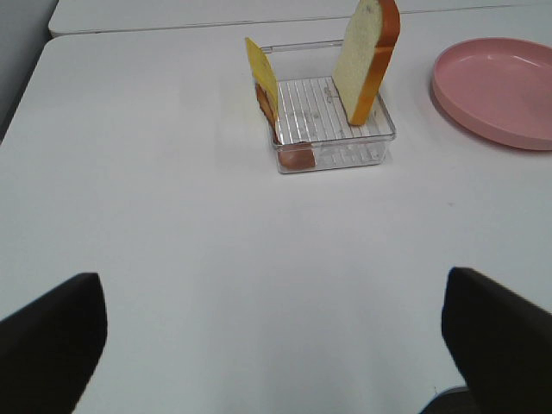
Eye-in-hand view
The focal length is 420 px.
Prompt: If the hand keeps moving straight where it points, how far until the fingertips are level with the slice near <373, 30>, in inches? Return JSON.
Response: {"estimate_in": 15.5}

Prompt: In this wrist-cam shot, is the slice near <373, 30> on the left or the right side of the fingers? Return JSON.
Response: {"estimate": "right"}

